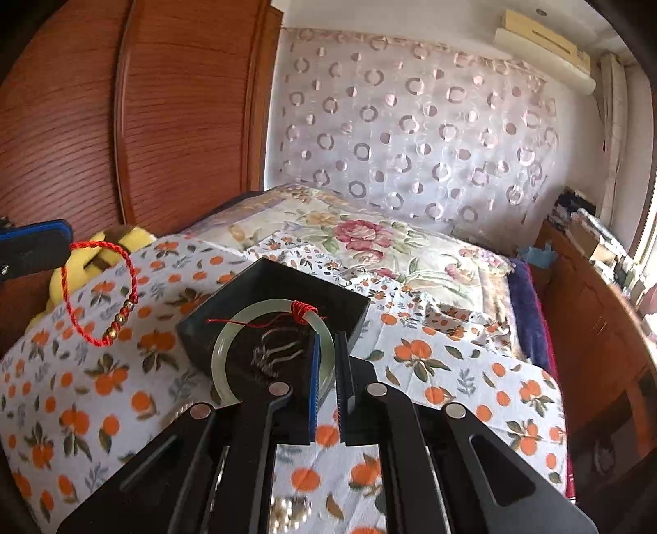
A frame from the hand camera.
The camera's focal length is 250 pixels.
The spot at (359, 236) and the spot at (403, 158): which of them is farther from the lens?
My answer is the spot at (403, 158).
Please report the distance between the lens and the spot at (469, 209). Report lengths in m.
The depth is 1.71 metres.
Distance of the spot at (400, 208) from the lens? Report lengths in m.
1.96 metres.
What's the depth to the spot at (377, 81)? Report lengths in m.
The spot at (377, 81) sits about 1.47 metres away.
